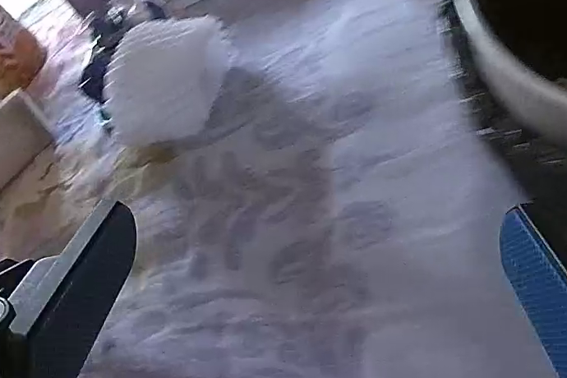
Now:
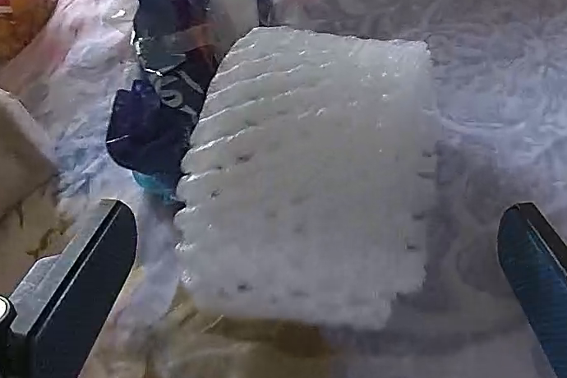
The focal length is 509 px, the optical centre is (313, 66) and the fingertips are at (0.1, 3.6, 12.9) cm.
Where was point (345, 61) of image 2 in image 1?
[173, 29]
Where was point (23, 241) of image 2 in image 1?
[34, 181]
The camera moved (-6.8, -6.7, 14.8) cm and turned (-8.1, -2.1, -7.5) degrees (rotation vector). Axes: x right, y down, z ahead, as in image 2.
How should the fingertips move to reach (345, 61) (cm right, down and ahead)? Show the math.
Same point in image 1: (173, 29)
Lens distortion: small
Corrected for the turn = (173, 29) rotated by (8.1, 2.1, 7.5) degrees = (201, -61)
Parallax in x = 201 − 345 = -144 px
Pixels from centre = 201 − 313 = -112 px
Depth = (focal length × move right − pixels from centre × move ahead) / parallax = (509 × (-6.8) − (-112) × 14.8) / (-144) = (-3461.2 − (-1657.6)) / (-144) = -1803.6 / (-144) = 12.5 cm
Right of the camera = (x − centre x) × depth / focal length = (345 − 313) × 12.5 / 509 = 0.8 cm
Down from the camera = (y − centre y) × depth / focal length = (61 − 66) × 12.5 / 509 = -0.1 cm
Offset = (right, down, depth) − fingertips = (0.8, -0.1, 12.5) − (0.1, 3.6, 12.9) = (0.7, -3.7, -0.4) cm
Would the fingertips close on that exact spot? no
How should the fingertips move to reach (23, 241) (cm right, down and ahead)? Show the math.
Same point in image 1: (34, 181)
Lens distortion: too large to triangulate
Depth by eye ≈ 18.0 cm
Right of the camera ≈ -12.2 cm
Down from the camera ≈ 7.4 cm
Offset = (right, down, depth) − fingertips = (-12.2, 7.4, 18.0) − (0.1, 3.6, 12.9) = (-12.3, 3.8, 5.1) cm
Would the fingertips close on that exact spot? no
